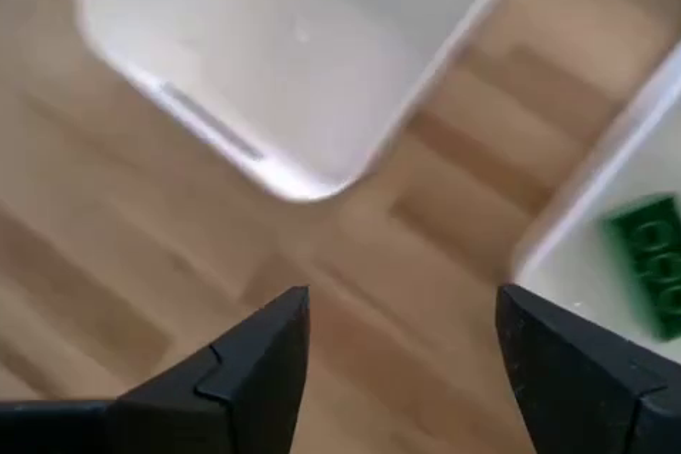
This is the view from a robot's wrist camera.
To be level with the green block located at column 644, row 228, the gripper must still advance 11.2 cm.
Relative to my fingers, the green block is on my right.
